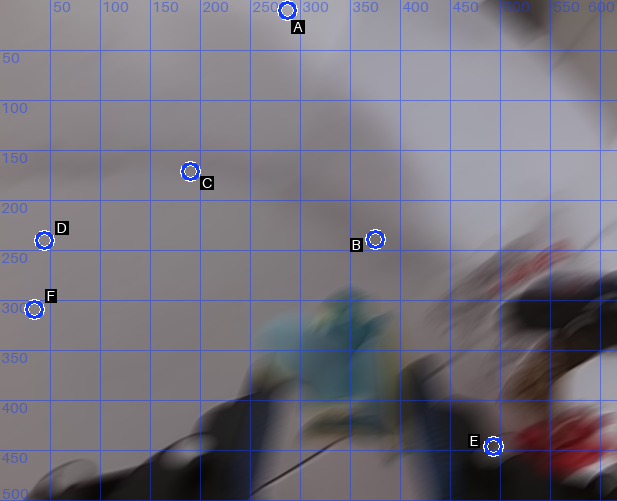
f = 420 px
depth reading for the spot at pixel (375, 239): 30 centimeters
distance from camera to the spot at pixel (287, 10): 45 centimeters
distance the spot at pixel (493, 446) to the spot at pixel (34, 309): 25 centimeters
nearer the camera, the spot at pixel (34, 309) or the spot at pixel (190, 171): The spot at pixel (34, 309)
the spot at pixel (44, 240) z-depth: 24 centimeters
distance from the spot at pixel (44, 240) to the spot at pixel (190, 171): 12 centimeters
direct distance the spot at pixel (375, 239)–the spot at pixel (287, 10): 34 centimeters
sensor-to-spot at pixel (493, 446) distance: 8 centimeters
